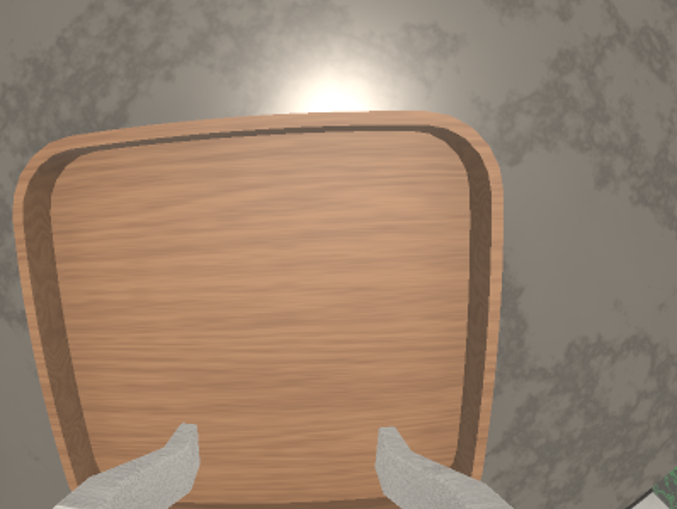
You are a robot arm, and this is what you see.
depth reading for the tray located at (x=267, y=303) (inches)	10.8
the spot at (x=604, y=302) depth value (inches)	11.8
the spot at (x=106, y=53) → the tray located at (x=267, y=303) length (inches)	7.2
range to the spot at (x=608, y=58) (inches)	10.7
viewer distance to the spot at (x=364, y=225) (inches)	10.7
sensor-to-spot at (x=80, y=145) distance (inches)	8.6
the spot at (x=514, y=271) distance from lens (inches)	11.4
